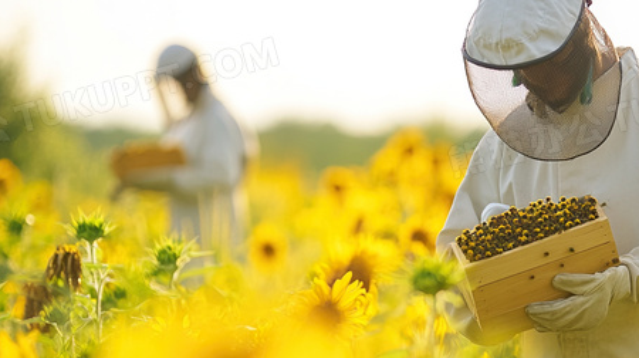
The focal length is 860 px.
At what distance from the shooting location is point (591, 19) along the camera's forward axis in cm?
184

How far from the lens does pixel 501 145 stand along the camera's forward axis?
2257mm

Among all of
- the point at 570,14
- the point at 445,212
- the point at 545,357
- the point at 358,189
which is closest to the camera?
the point at 570,14

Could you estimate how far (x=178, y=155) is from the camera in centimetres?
514

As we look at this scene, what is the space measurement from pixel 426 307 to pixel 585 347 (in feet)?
2.38

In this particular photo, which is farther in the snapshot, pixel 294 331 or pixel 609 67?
pixel 609 67

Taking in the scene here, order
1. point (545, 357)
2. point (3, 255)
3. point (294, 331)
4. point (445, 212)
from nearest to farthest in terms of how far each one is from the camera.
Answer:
point (294, 331) < point (545, 357) < point (3, 255) < point (445, 212)

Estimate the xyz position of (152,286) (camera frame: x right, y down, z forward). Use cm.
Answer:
(-44, 28, 228)

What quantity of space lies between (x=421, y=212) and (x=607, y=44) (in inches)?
123

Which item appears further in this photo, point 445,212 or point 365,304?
point 445,212

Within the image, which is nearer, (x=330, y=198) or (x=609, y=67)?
(x=609, y=67)

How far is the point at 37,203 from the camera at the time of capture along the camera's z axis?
6.89 m

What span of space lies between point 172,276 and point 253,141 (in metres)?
3.63

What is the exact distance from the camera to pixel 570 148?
1.84 meters

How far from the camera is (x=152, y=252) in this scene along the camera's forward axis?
253 centimetres

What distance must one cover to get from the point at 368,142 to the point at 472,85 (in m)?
21.3

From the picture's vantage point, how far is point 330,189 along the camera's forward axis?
6.20 meters

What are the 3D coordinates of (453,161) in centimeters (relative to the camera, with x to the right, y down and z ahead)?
(85, -11, 544)

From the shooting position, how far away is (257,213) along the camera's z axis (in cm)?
1087

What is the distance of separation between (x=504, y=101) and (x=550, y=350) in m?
0.60

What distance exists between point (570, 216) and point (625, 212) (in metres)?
0.27

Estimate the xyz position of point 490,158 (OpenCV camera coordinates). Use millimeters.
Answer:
(456, -55, 2287)

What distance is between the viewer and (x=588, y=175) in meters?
2.03
